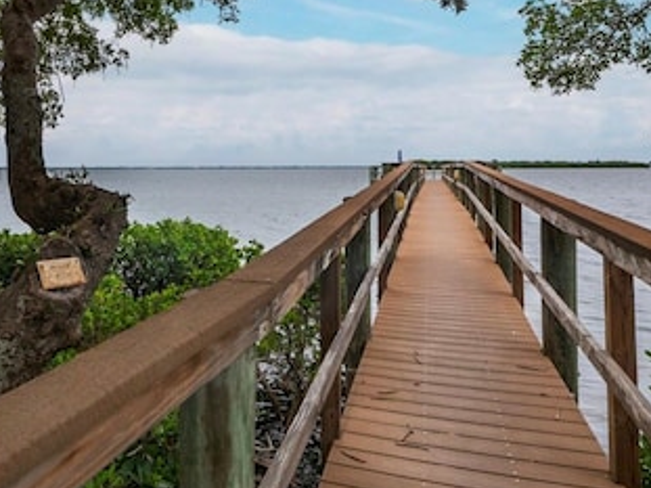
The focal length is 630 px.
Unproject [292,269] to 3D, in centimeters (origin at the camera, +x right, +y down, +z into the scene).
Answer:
(-10, 6, 179)

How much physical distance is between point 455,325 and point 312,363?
1158 millimetres

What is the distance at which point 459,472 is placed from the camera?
2976 mm

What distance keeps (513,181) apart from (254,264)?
4.39 metres

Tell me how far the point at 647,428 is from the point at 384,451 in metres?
1.25

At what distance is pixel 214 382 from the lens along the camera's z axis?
1.35 metres

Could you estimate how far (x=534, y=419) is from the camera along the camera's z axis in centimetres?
356

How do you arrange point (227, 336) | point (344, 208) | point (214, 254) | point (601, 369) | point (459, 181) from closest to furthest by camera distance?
point (227, 336)
point (601, 369)
point (344, 208)
point (214, 254)
point (459, 181)

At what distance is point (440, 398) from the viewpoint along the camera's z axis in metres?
3.80

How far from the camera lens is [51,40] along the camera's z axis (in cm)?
697

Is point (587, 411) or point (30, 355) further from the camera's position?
point (587, 411)

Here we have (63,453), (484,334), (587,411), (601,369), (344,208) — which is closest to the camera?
(63,453)

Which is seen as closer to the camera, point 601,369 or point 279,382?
point 601,369

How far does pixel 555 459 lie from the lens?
10.3 ft

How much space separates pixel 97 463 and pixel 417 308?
5066mm

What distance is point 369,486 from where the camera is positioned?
2791 millimetres

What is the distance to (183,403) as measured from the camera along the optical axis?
124 cm

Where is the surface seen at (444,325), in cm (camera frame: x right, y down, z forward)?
(89, 61, 530)

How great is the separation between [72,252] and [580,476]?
8.48 feet

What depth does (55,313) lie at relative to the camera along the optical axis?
2964 mm

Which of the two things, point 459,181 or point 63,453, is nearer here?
point 63,453

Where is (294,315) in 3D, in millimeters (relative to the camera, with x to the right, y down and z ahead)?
(-296, 566, 5334)

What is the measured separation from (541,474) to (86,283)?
2245 mm
